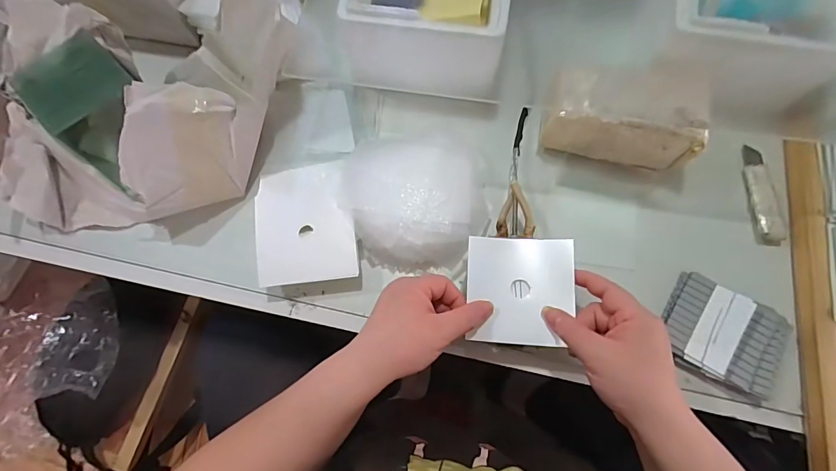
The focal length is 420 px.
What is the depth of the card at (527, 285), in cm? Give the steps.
Endpoints: (466, 291), (575, 291)
Real span ≈ 9.8 cm
Span in the image = 575 - 466 = 109 px
Distance from the camera = focal length × real span / span in the image = 420 × 9.8 / 109 = 37.8 cm
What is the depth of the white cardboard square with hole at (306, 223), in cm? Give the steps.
Endpoints: (307, 165), (306, 282)
Real span ≈ 11.8 cm
Span in the image = √((307 - 306)² + (282 - 165)²) = 117 px
Distance from the camera = focal length × real span / span in the image = 420 × 11.8 / 117 = 42.4 cm
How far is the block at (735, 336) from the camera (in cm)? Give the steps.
Endpoints: (664, 308), (780, 361)
Real span ≈ 12.1 cm
Span in the image = √((780 - 664)² + (361 - 308)²) = 128 px
Distance from the camera = focal length × real span / span in the image = 420 × 12.1 / 128 = 39.7 cm
